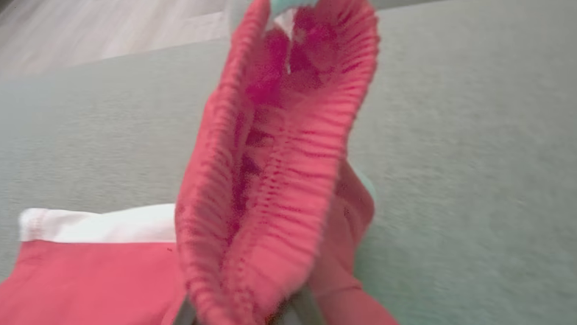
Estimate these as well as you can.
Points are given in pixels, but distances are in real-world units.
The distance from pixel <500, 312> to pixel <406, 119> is 11.1 centimeters.
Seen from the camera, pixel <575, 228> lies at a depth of 16.0 centimeters.
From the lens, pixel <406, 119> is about 21.8 centimeters away.
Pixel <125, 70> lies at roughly 35.6 centimeters from the camera.
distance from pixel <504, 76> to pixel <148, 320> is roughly 23.2 centimeters
